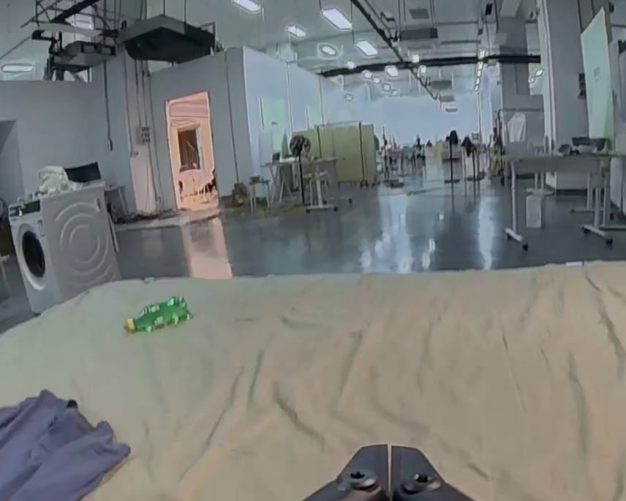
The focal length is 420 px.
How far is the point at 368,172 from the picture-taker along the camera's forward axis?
7056 millimetres

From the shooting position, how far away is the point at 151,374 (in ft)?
2.446

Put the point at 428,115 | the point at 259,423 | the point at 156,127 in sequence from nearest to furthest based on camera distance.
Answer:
1. the point at 259,423
2. the point at 428,115
3. the point at 156,127

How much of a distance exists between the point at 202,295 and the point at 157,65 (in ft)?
26.528

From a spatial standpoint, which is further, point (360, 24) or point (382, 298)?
point (360, 24)

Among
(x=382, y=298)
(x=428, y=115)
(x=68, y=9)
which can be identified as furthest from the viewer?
(x=428, y=115)

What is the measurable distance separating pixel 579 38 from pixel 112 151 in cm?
819.4

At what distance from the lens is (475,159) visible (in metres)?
6.614

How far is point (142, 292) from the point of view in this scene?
132.6 cm

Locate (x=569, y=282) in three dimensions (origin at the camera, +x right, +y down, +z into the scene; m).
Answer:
(0.637, 0.077, 0.899)

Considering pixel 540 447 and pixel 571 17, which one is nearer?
pixel 540 447

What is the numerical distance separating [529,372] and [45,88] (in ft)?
27.619

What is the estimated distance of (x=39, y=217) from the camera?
2.419 metres

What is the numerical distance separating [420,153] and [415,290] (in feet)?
20.889

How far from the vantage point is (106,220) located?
2.894 metres

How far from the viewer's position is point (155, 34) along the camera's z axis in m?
6.232

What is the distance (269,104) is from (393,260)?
529.9 centimetres

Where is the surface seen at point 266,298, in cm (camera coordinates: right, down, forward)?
(-12.6, 12.5, 110.5)

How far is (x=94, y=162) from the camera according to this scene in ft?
24.008

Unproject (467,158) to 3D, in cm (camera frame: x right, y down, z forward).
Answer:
(260.2, -161.5, 666.0)

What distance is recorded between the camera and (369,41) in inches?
285.34

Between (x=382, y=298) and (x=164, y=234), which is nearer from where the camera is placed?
(x=382, y=298)

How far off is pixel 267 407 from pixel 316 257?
3.000 m
